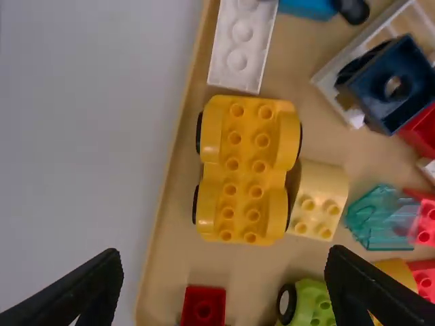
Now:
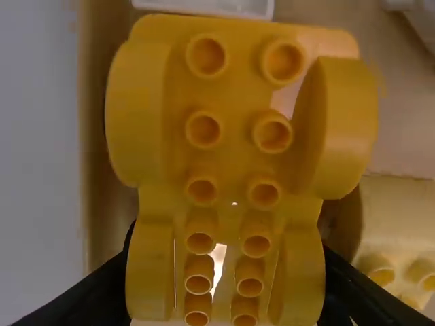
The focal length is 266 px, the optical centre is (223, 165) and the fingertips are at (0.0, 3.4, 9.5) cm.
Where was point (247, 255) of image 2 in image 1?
[251, 197]
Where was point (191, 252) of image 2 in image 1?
[226, 195]
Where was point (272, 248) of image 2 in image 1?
[263, 193]
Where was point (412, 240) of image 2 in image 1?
[321, 190]
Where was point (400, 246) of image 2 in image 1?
[316, 192]
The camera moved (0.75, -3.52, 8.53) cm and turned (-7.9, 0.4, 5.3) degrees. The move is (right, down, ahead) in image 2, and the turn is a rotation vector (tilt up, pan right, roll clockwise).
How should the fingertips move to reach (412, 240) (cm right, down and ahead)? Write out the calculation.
In image 1: (321, 190)
Lens distortion: small
With the camera's turn undone = (321, 190) rotated by (7.9, -0.4, -5.3) degrees = (319, 144)
Shift in y = 144 - 240 = -96 px
Pixels from centre = 144 - 165 = -21 px
Depth = (focal length · move down - pixels from centre · move ahead) / shift = (266 · (-3.52) - (-21) · 8.53) / (-96) = (-936.32 - (-179.13)) / (-96) = -757.19 / (-96) = 7.9 cm
Right of the camera = (x - centre x) · depth / focal length = (412 - 223) · 7.9 / 266 = 5.6 cm
Down from the camera = (y - centre y) · depth / focal length = (240 - 165) · 7.9 / 266 = 2.2 cm
Offset = (right, down, depth) - fingertips = (5.6, 2.2, 7.9) - (0.0, 3.4, 9.5) = (5.6, -1.2, -1.6) cm
Between the fingers? no
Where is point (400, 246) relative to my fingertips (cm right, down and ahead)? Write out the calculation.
In image 1: (316, 192)
Lens distortion: small
With the camera's turn undone = (316, 192) rotated by (7.9, -0.4, -5.3) degrees = (314, 147)
Shift in y = 147 - 246 = -99 px
Pixels from centre = 147 - 165 = -18 px
Depth = (focal length · move down - pixels from centre · move ahead) / shift = (266 · (-3.52) - (-18) · 8.53) / (-99) = (-936.32 - (-153.54)) / (-99) = -782.78 / (-99) = 7.9 cm
Right of the camera = (x - centre x) · depth / focal length = (400 - 223) · 7.9 / 266 = 5.3 cm
Down from the camera = (y - centre y) · depth / focal length = (246 - 165) · 7.9 / 266 = 2.4 cm
Offset = (right, down, depth) - fingertips = (5.3, 2.4, 7.9) - (0.0, 3.4, 9.5) = (5.3, -1.0, -1.6) cm
Between the fingers? no
